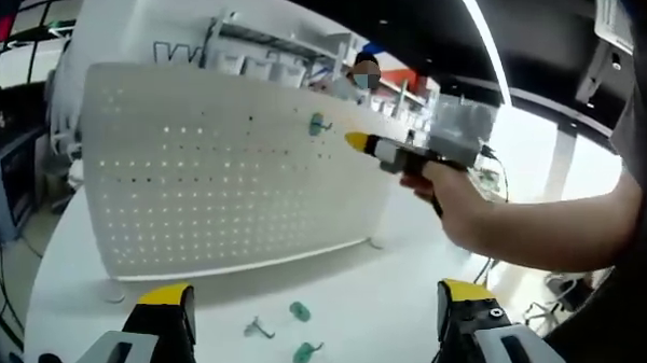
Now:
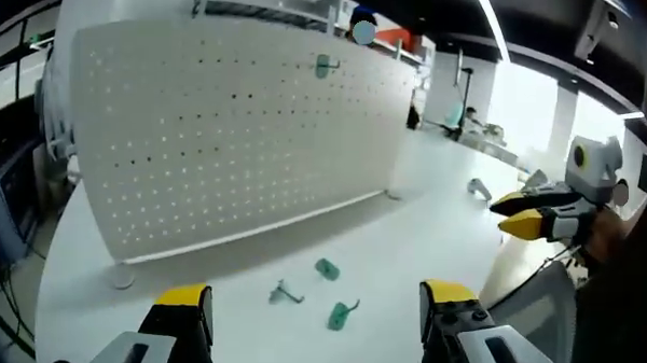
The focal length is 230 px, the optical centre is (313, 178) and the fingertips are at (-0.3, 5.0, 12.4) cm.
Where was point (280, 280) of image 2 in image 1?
[256, 316]
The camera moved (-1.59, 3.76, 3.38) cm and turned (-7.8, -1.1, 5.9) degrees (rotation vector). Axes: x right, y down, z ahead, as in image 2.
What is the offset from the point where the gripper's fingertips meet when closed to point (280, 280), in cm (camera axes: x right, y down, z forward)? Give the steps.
Match in image 1: (256, 316)
Lens distortion: too large to triangulate
Depth ≈ 32.4 cm
Right of the camera ≈ -5.0 cm
Down from the camera ≈ 15.5 cm
From the fingertips = (right, down, depth) − fingertips = (-5.0, 15.5, 32.4) − (-0.3, 5.0, 12.4) = (-4.7, 10.5, 20.0) cm
Between the fingers? no
